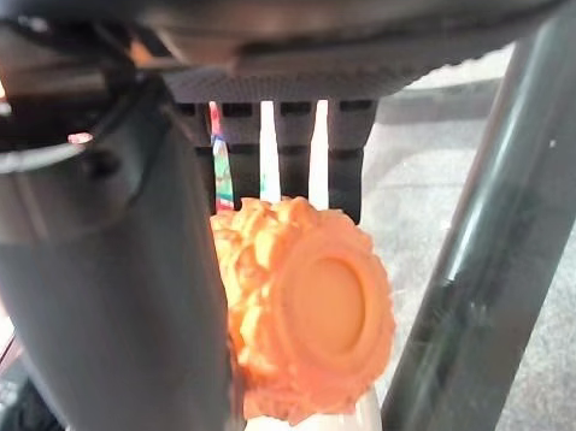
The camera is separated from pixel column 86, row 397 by 6.2 centimeters.
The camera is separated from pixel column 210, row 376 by 7.5 centimeters.
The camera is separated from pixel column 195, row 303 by 6.5 centimeters.
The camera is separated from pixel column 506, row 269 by 20.9 centimeters.
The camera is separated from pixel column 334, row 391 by 9.9 centimeters.
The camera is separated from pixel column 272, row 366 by 8.8 centimeters.
